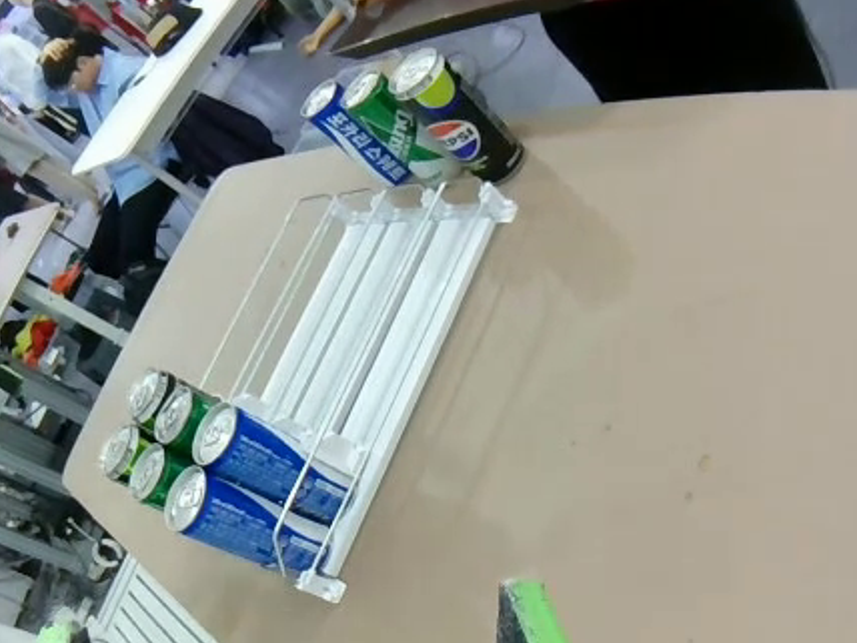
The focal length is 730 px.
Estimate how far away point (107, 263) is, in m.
3.056
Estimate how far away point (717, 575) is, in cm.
37.4
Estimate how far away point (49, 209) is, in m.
2.330
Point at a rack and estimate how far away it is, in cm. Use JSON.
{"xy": [369, 283], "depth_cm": 72.3}
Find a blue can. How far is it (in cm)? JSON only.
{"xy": [243, 451], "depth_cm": 52.9}
